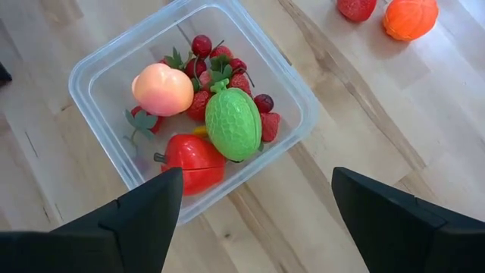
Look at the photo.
[request] Reading the image line by line, starting at the top like a page of text, which of the tupperware at [216, 18] or the red fruit at [270, 117] comes earlier?
[reply] The tupperware
[request] Suppose the produce at [192, 155] leans over sideways onto the red fruit at [270, 117]. Which side of the produce at [192, 155] should be propped, left or right, camera's view?
[reply] Right
[request] From the camera's perspective, should a hand pushing the berry at [195, 111] sideways away from the gripper start on its left or right side?
[reply] Right
[request] Which direction, right or left from the camera's perspective, does the red fruit at [270, 117] travel if someone pushes it directly away from the produce at [192, 155]?
[reply] Right
